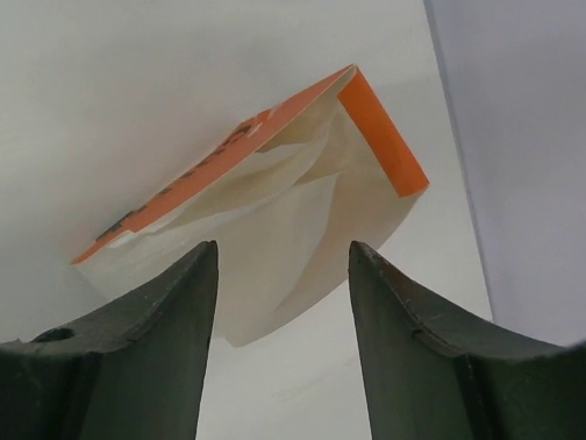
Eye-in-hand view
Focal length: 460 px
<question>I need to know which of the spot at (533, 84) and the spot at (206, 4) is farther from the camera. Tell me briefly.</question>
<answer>That would be the spot at (533, 84).</answer>
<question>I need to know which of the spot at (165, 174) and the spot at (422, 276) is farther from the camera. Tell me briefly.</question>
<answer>That would be the spot at (422, 276).</answer>
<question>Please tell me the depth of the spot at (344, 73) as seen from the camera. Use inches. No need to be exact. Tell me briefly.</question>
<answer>I'd say 6 inches.</answer>
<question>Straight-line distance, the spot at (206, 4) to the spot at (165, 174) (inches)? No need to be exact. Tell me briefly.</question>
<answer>About 4 inches apart.</answer>
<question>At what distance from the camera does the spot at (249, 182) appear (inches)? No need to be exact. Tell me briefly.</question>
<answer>The camera is 6 inches from the spot at (249, 182).</answer>
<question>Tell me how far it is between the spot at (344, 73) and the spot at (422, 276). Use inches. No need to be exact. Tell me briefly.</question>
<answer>Approximately 9 inches.</answer>
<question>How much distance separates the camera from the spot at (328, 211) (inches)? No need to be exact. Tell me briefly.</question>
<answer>The spot at (328, 211) sits about 7 inches away.</answer>
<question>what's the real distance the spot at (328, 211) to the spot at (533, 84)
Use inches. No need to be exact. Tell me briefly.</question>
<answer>About 8 inches, straight-line.</answer>
